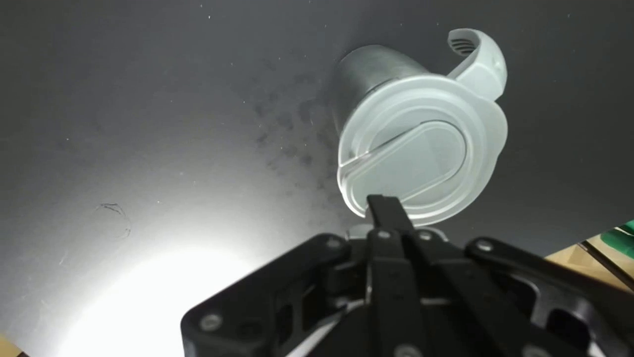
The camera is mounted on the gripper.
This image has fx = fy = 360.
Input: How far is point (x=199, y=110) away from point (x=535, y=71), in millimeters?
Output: 389 mm
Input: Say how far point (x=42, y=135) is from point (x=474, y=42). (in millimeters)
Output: 493 mm
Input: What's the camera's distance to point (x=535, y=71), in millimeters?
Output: 410 mm
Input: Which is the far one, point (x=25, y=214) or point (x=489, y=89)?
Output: point (x=25, y=214)
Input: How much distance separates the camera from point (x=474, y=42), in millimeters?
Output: 235 mm
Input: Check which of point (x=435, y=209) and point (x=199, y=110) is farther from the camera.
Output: point (x=199, y=110)
